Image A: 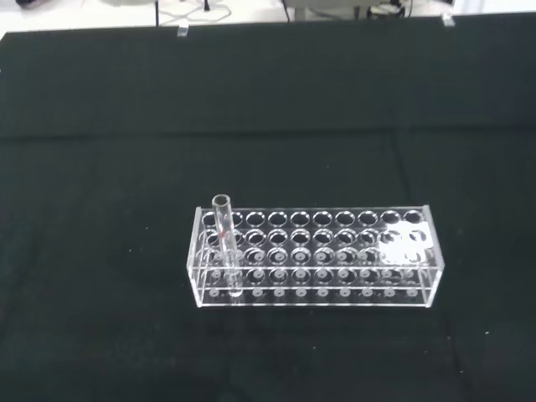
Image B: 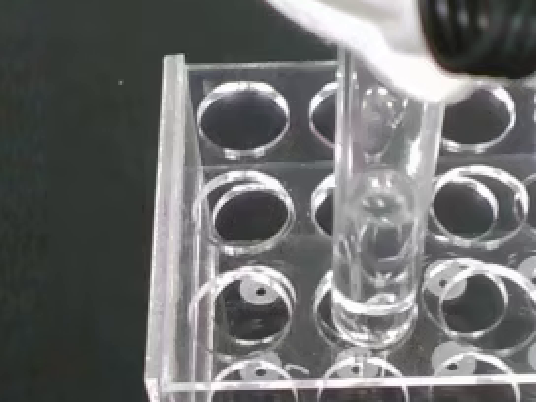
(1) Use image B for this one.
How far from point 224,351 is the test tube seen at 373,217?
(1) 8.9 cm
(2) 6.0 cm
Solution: (2) 6.0 cm
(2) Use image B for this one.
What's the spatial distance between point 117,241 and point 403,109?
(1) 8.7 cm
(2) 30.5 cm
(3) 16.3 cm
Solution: (3) 16.3 cm
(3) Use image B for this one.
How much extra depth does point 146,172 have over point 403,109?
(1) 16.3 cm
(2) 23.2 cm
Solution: (1) 16.3 cm
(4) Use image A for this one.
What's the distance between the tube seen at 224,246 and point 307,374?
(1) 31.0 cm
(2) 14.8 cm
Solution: (2) 14.8 cm
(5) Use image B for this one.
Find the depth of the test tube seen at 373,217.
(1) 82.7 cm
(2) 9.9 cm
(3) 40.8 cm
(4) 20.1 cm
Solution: (4) 20.1 cm
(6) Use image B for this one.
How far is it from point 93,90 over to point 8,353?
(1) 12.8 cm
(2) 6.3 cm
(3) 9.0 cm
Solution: (3) 9.0 cm
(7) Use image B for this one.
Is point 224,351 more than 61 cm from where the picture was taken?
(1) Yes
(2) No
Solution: (2) No
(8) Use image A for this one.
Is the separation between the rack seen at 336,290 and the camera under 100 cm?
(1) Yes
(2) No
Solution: (1) Yes
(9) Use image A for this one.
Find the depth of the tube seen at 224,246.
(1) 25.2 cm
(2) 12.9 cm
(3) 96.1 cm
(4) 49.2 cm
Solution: (4) 49.2 cm
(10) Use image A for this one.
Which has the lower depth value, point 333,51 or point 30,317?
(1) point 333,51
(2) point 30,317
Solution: (2) point 30,317
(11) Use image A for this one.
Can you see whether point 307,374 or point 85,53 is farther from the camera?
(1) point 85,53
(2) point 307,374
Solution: (1) point 85,53
